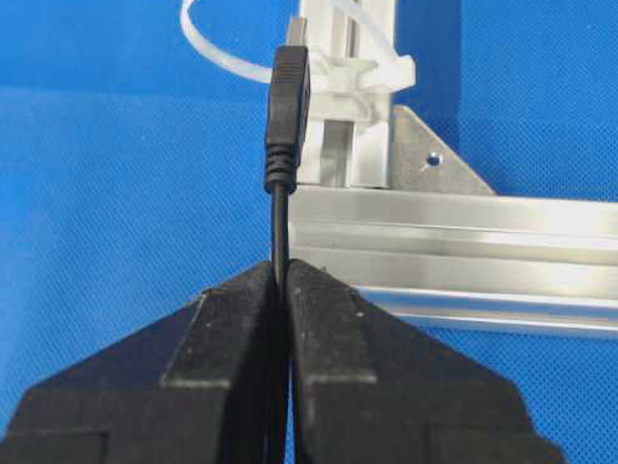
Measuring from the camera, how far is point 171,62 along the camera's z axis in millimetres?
274

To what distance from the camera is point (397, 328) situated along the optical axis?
0.341 feet

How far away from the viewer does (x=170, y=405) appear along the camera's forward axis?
0.250 feet

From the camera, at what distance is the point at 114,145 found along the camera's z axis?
10.26 inches

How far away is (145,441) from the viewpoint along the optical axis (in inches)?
2.81

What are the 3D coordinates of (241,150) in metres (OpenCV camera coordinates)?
(-0.022, -0.026, 0.258)

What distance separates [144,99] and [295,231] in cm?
8.3

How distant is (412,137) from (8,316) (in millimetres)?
130

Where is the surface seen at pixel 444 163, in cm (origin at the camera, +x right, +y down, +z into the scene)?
(3.8, -1.9, 22.7)

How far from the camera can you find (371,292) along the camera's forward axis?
20.6cm

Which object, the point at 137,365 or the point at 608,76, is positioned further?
the point at 608,76

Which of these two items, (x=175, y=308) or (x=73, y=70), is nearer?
(x=175, y=308)

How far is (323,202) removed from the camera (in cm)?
21.8

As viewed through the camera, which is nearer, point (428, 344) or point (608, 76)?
point (428, 344)

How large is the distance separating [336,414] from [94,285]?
6.95 inches

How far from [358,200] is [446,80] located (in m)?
0.071

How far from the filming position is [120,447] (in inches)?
2.77
